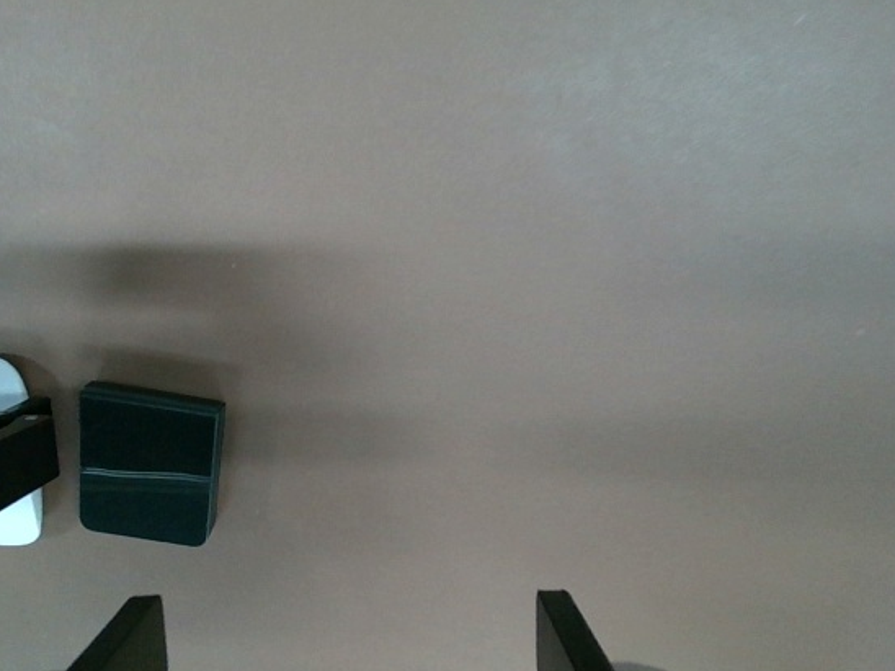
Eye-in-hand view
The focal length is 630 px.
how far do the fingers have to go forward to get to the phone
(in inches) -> 6.5 in
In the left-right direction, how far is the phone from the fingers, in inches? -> 4.4 in left
